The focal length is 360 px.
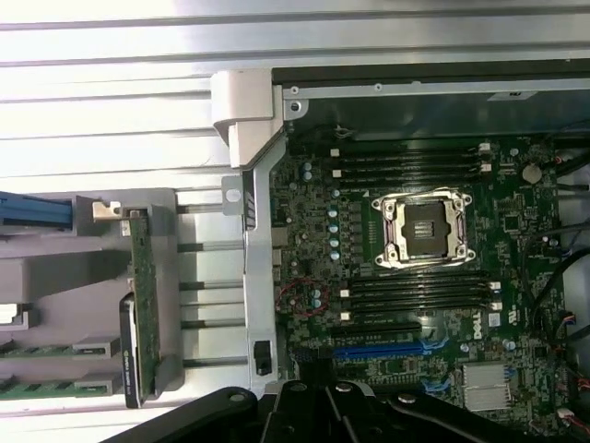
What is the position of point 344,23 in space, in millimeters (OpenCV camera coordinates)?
(53, -215, 384)

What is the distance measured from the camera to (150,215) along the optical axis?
0.332 metres

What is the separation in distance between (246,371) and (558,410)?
1.049 ft

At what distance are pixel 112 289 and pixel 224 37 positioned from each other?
0.939 feet

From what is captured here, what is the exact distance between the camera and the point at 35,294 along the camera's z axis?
23.7cm

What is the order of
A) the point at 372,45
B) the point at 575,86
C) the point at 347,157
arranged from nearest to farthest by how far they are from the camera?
the point at 575,86 → the point at 347,157 → the point at 372,45

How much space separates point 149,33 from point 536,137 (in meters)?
0.418

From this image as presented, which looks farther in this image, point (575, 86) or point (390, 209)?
point (390, 209)

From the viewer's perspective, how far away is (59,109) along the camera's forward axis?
1.235 feet

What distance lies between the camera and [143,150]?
1.238 feet

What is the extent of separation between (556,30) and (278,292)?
1.325 feet

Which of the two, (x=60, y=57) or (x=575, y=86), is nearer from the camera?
(x=575, y=86)

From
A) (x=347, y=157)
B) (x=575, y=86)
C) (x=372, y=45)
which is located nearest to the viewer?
(x=575, y=86)

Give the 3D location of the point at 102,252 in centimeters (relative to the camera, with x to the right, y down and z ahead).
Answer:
(-18.8, 2.6, 35.4)

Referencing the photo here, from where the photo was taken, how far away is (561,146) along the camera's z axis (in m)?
0.375

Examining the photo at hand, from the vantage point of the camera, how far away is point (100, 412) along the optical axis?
0.369 meters

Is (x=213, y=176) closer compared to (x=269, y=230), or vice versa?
(x=269, y=230)

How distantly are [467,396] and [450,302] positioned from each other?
0.307ft

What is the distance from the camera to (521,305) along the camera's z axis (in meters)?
0.365

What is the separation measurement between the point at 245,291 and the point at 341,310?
6.66 inches

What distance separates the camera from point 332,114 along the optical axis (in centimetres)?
25.7

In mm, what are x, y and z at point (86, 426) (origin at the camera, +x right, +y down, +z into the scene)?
(-214, 207, 369)

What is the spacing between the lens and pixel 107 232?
36.7 cm
